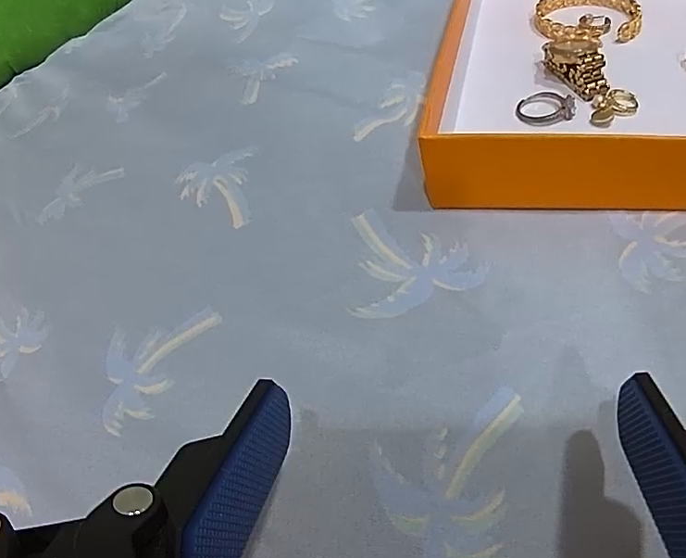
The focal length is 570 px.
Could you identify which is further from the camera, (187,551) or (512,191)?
(512,191)

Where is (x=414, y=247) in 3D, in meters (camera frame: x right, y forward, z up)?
(0.023, 0.186, 0.010)

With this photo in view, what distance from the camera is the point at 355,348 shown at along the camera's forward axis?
0.165 metres

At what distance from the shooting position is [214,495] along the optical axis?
84mm

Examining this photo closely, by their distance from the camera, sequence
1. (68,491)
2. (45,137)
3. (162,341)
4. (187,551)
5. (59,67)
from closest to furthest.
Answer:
(187,551)
(68,491)
(162,341)
(45,137)
(59,67)

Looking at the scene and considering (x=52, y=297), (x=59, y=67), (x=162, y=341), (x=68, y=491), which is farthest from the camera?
(x=59, y=67)

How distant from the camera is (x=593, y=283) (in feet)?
0.517

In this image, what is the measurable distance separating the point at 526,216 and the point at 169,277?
130 mm

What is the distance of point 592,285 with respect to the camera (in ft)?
0.516

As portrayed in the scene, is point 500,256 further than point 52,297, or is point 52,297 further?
point 52,297

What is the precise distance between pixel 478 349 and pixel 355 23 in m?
0.229

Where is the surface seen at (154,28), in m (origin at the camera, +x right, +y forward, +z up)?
(-0.151, 0.389, 0.184)

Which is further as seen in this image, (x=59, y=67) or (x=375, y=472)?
(x=59, y=67)

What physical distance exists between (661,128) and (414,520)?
0.175 meters

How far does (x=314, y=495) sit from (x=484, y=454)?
44 mm

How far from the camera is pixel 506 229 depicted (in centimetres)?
18.0

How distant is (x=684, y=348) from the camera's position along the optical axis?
0.440 feet

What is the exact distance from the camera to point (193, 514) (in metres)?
0.079

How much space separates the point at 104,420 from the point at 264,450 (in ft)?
0.297

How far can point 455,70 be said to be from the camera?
0.748 feet

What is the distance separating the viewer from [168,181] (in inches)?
9.84

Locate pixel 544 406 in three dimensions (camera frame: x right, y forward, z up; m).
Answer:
(0.051, 0.137, -0.033)

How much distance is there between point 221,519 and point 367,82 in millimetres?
225
